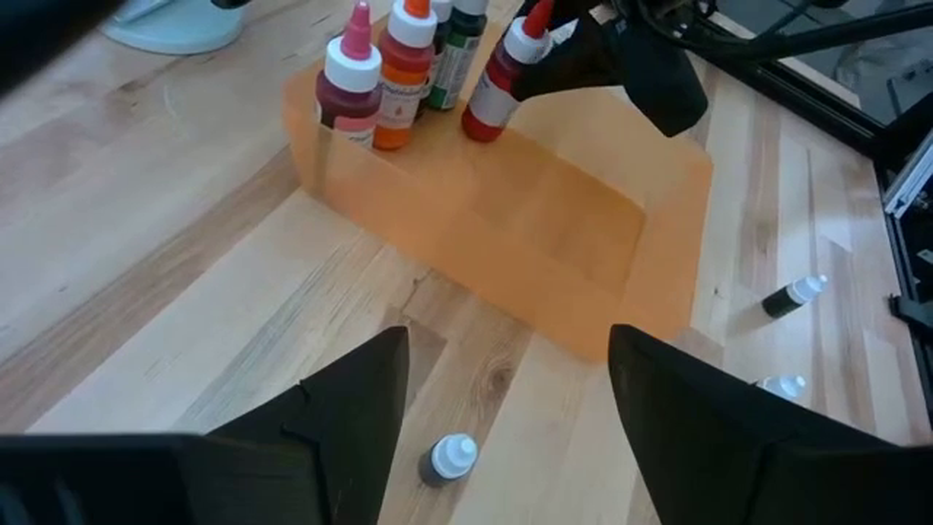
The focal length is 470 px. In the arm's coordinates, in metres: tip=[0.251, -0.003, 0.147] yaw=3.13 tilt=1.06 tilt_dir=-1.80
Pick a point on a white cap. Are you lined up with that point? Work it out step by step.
White cap: pixel (455, 452)
Going straight down, the gripper lands at: (376, 495)
Gap right in the picture ≈ 0.024 m
Gap up in the picture ≈ 0.011 m
Picture right, in the arm's axes = (cos(yaw), sin(yaw)) = (cos(3.13), sin(3.13)) = (-1.000, 0.012)
Picture up, in the arm's axes = (-sin(yaw), cos(yaw)) = (-0.012, -1.000)
Move = gap right × picture right + gap up × picture up = 0.024 × (-1.000, 0.012) + 0.011 × (-0.012, -1.000) = (-0.024, -0.011) m
Target = tip + move = (0.251, -0.003) + (-0.024, -0.011) = (0.227, -0.014) m
Length of the move = √((-0.024)² + (-0.011)²) = 0.026 m
Lined up (within 0.02 m)? 0.026 ≥ 0.02, so no
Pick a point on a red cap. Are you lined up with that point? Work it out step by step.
Red cap: pixel (535, 34)
Going straight down, the gripper lands at: (376, 495)
Gap right in the picture ≈ 0.046 m
Gap up in the picture ≈ 0.254 m
Picture right, in the arm's axes = (cos(yaw), sin(yaw)) = (cos(3.13), sin(3.13)) = (-1.000, 0.012)
Picture up, in the arm's axes = (-sin(yaw), cos(yaw)) = (-0.012, -1.000)
Move = gap right × picture right + gap up × picture up = 0.046 × (-1.000, 0.012) + 0.254 × (-0.012, -1.000) = (-0.049, -0.253) m
Target = tip + move = (0.251, -0.003) + (-0.049, -0.253) = (0.202, -0.256) m
Length of the move = √((-0.049)² + (-0.253)²) = 0.258 m
Lined up (within 0.02 m)? 0.258 ≥ 0.02, so no
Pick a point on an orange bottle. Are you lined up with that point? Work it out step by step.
Orange bottle: pixel (406, 38)
Going straight down, the gripper lands at: (376, 495)
Gap right in the picture ≈ -0.033 m (as if seen from straight overhead; perspective puts the point's pixel right of the landing spot)
Gap up in the picture ≈ 0.217 m
Picture right, in the arm's axes = (cos(yaw), sin(yaw)) = (cos(3.13), sin(3.13)) = (-1.000, 0.012)
Picture up, in the arm's axes = (-sin(yaw), cos(yaw)) = (-0.012, -1.000)
Move = gap right × picture right + gap up × picture up = -0.033 × (-1.000, 0.012) + 0.217 × (-0.012, -1.000) = (0.030, -0.217) m
Target = tip + move = (0.251, -0.003) + (0.030, -0.217) = (0.281, -0.220) m
Length of the move = √(0.030² + (-0.217)²) = 0.219 m
Lined up (within 0.02 m)? 0.219 ≥ 0.02, so no
